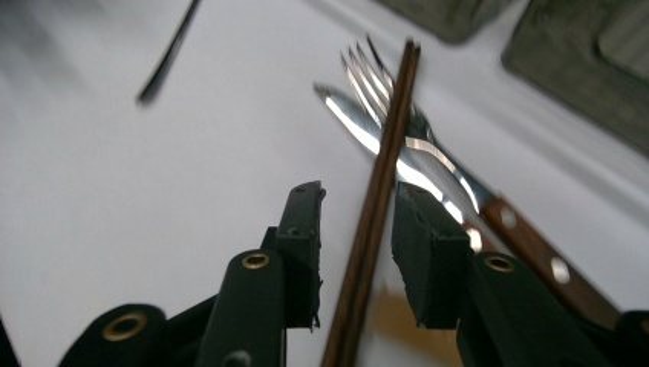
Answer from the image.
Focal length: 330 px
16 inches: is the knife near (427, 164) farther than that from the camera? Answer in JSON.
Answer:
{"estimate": false}
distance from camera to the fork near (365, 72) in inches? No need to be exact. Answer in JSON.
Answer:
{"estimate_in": 8}
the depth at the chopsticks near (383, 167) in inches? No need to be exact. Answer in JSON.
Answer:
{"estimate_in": 6}
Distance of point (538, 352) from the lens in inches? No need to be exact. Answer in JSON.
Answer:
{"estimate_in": 2}
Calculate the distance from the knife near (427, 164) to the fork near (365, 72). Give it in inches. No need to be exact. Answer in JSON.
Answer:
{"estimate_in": 3}
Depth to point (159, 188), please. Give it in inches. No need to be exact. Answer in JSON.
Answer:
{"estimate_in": 7}
